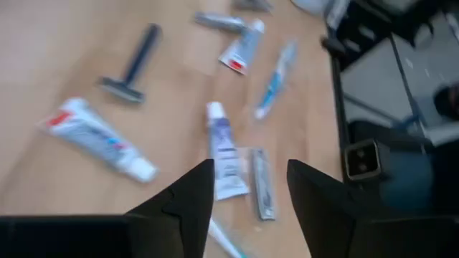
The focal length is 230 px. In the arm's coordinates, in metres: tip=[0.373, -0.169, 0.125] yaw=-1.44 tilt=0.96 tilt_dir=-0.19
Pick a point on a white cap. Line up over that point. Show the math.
White cap: pixel (140, 169)
Spot straight below the gripper: (185, 218)
Error right in the image ≈ -0.047 m
Error up in the image ≈ 0.033 m
Image right, in the arm's axes = (cos(yaw), sin(yaw)) = (cos(-1.44), sin(-1.44)) = (0.130, -0.991)
Image up, in the arm's axes = (-sin(yaw), cos(yaw)) = (0.991, 0.130)
Move = error right * image right + error up * image up = -0.047 * (0.130, -0.991) + 0.033 * (0.991, 0.130) = (0.027, 0.051) m
Goal = tip + move = (0.373, -0.169) + (0.027, 0.051) = (0.400, -0.118) m
Distance to move = sqrt(0.027^2 + 0.051^2) = 0.058 m
Already lined up (within 0.02 m)? 0.058 >= 0.02, so no
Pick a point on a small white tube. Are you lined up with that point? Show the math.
Small white tube: pixel (77, 125)
Spot straight below the gripper: (185, 218)
Error right in the image ≈ -0.105 m
Error up in the image ≈ 0.067 m
Image right, in the arm's axes = (cos(yaw), sin(yaw)) = (cos(-1.44), sin(-1.44)) = (0.130, -0.991)
Image up, in the arm's axes = (-sin(yaw), cos(yaw)) = (0.991, 0.130)
Move = error right * image right + error up * image up = -0.105 * (0.130, -0.991) + 0.067 * (0.991, 0.130) = (0.053, 0.113) m
Goal = tip + move = (0.373, -0.169) + (0.053, 0.113) = (0.426, -0.056) m
Distance to move = sqrt(0.053^2 + 0.113^2) = 0.125 m
Lined up (within 0.02 m)? 0.125 >= 0.02, so no
